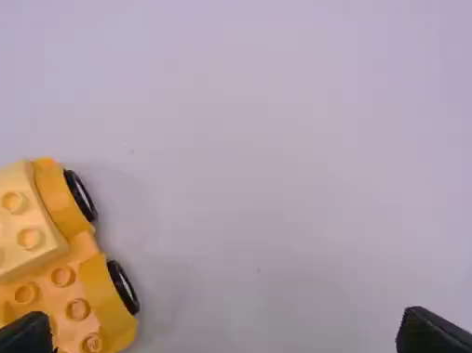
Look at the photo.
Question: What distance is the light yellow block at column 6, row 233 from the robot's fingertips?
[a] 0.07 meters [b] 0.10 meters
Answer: b

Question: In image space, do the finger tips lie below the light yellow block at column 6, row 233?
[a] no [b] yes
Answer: b

